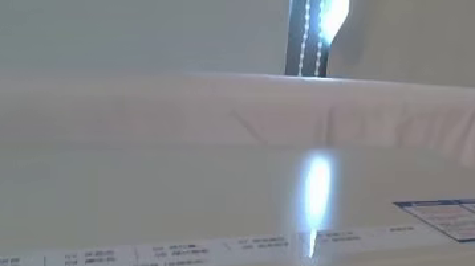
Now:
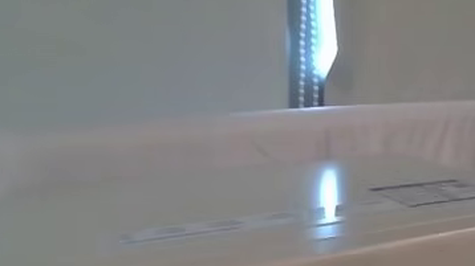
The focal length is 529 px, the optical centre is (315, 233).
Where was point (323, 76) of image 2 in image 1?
[328, 41]
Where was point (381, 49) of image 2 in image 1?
[399, 17]
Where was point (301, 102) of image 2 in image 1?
[300, 69]
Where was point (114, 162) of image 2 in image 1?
[46, 123]
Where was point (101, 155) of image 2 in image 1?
[28, 112]
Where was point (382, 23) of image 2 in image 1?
out of view
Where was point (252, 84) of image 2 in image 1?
[243, 40]
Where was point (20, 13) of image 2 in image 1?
out of view
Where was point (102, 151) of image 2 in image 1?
[30, 107]
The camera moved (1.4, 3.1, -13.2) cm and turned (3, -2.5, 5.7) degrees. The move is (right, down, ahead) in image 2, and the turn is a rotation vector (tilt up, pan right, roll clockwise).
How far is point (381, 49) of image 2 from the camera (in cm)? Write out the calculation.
Match in image 1: (399, 17)
Lens distortion: small
With the camera's turn undone = (399, 17) rotated by (-3, 2.5, -5.7) degrees = (401, 39)
Disparity in x = 401 − 381 = 20 px
Pixels from centre = 401 − 315 = 86 px
Depth = (focal length × move right − pixels from centre × move ahead) ÷ disparity = (529 × 1.4 − 86 × (-13.2)) ÷ 20 = (740.6 − (-1135.2)) ÷ 20 = 1875.8 ÷ 20 = 93.8 cm
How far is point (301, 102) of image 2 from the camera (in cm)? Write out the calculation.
Match in image 1: (300, 69)
Lens distortion: small
With the camera's turn undone = (300, 69) rotated by (-3, 2.5, -5.7) degrees = (309, 100)
Disparity in x = 309 − 301 = 8 px, too small to triangulate
Estimated depth ≈ 88.3 cm
